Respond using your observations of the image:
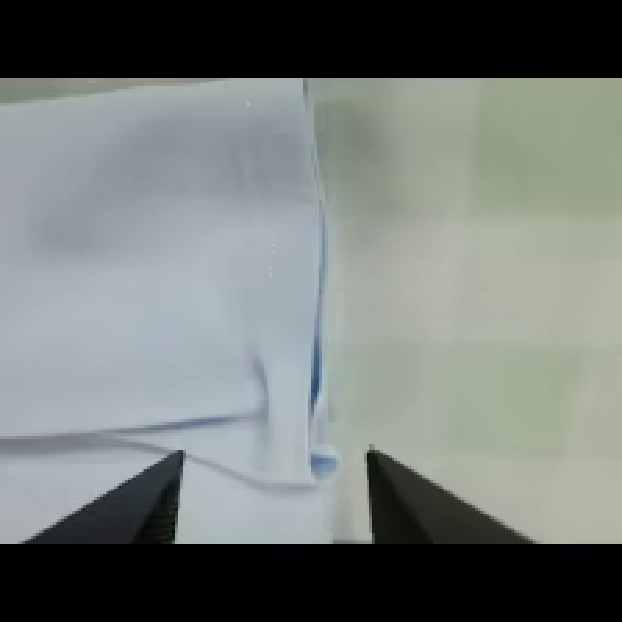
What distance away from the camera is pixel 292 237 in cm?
19.2

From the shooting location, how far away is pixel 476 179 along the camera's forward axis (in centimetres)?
17.4

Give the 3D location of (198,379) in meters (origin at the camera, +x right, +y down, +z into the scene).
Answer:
(-0.024, 0.011, 0.215)

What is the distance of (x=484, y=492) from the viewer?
0.216 metres

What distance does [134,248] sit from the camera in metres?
0.201

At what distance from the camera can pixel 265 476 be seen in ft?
0.743

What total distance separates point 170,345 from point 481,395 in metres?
0.102

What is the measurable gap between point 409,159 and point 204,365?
9.1 centimetres

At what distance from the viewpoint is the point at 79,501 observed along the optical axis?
245mm

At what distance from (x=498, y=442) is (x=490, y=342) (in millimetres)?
36

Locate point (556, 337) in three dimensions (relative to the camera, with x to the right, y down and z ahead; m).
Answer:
(0.085, -0.003, 0.190)

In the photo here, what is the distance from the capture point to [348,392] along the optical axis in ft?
0.682

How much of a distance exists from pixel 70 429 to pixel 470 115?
6.56 inches

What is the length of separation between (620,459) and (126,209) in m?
0.174

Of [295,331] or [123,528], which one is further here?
[295,331]

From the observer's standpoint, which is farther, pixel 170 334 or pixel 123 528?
pixel 170 334

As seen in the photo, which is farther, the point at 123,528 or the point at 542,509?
the point at 542,509

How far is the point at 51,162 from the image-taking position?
19.4 cm

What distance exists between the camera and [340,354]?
20.3 centimetres

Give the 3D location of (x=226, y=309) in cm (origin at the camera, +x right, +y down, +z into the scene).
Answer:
(-1.4, -1.2, 20.4)

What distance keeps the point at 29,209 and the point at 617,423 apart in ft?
0.641
